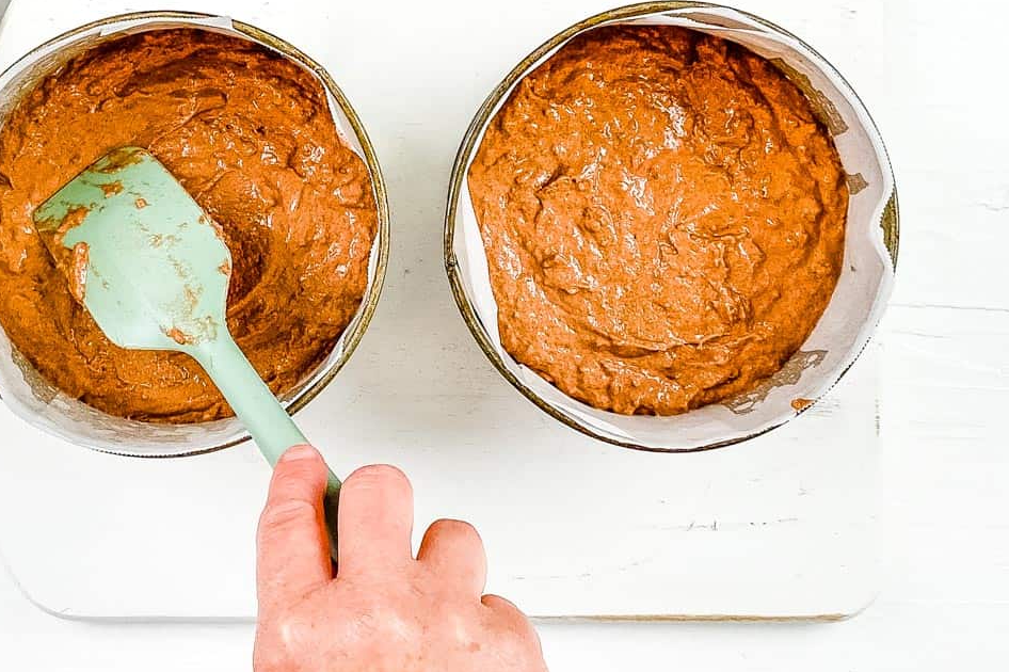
sensor-to-spatula handle at pixel column 263, row 415 distance - 25.3 in.
distance camera to the mint green spatula at pixel column 160, row 281 - 27.2 in.
estimated depth of the surface at column 912, row 536 - 31.6 in.
distance from camera to the surface at column 795, row 443 - 30.0 in.
camera-to-surface at column 137, row 232 distance - 27.5 in.
Euclidean distance the spatula handle at pixel column 263, row 415 to the mint green spatula at pixel column 160, row 281 - 3.4 in.
